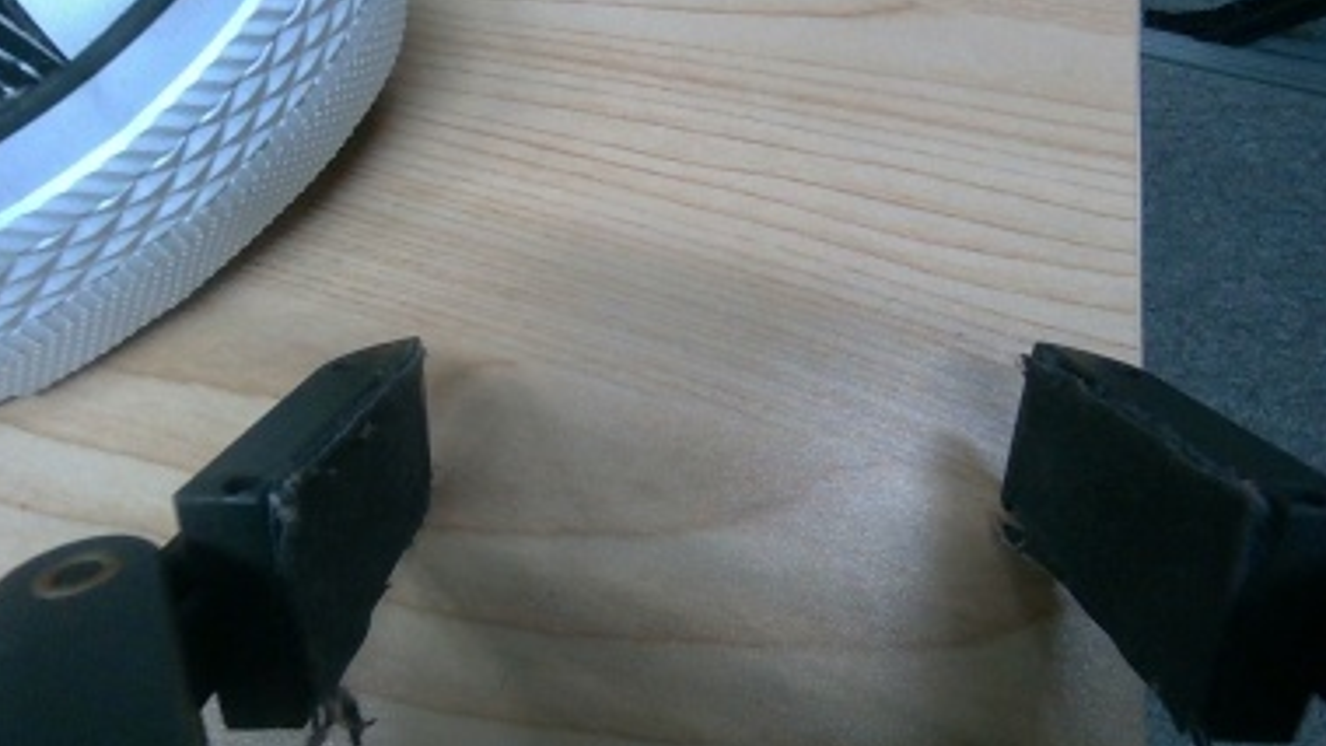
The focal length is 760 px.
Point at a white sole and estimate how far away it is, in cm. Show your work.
Pixel: (78, 253)
Endpoints: (73, 92), (214, 271)
Apparent span = √((214 - 73)² + (271 - 92)²) = 228 px
True span ≈ 3.0 cm
Depth = focal length × true span / apparent span = 760 × 3.0 / 228 = 10.0 cm
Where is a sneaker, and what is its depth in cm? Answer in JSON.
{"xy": [145, 71], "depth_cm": 9.2}
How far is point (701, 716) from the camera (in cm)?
9.1
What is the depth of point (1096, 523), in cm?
7.5
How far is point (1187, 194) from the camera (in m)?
0.96
